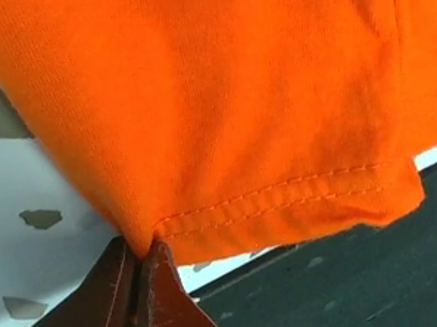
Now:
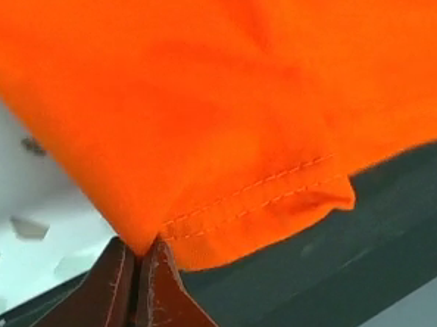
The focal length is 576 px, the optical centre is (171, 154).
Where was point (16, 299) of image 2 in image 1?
out of view
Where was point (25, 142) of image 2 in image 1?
[25, 216]
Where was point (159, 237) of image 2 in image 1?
on the gripper
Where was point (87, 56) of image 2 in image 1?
[111, 123]
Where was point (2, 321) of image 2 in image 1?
out of view
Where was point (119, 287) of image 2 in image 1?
on the gripper
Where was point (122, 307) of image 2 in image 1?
on the gripper
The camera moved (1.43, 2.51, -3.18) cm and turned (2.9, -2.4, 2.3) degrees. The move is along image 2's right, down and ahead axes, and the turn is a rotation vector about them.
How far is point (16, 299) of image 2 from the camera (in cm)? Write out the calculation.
Match in image 1: out of view, so can't triangulate
Estimated depth ~ 18.6 cm
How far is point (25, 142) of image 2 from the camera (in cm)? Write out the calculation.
Match in image 1: (25, 216)
Lens distortion: small
Without the rotation = (25, 216) rotated by (-2.9, 2.4, -2.3) degrees = (53, 250)
Disparity in y = 250 - 142 = 108 px
Pixels from centre = 250 - 154 = 96 px
Depth = (focal length * move down - pixels from centre * move ahead) / disparity = (576 * 2.51 - 96 * (-3.18)) / 108 = (1445.76 - (-305.28)) / 108 = 1751.04 / 108 = 16.2 cm
